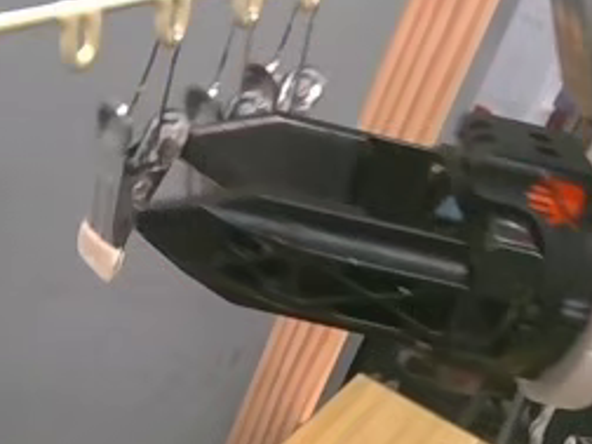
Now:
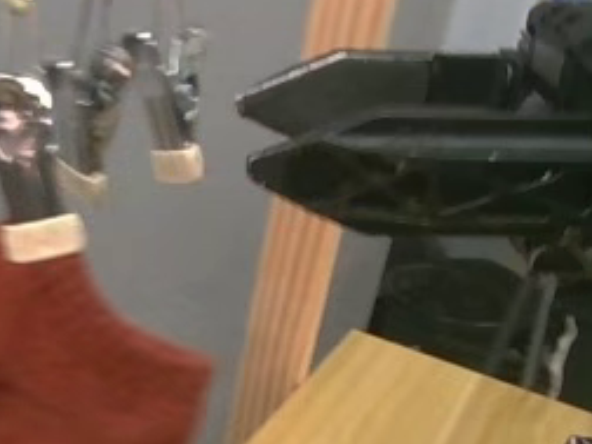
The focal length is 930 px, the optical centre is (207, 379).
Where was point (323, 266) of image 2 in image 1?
hidden
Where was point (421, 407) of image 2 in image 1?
out of view
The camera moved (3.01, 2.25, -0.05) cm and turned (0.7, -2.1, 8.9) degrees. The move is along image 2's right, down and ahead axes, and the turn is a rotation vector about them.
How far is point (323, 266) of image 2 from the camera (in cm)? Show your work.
Same point in image 1: hidden, so can't triangulate
Depth ≈ 58.7 cm
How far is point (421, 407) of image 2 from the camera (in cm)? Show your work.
Same point in image 1: out of view, so can't triangulate
Depth ≈ 61.8 cm
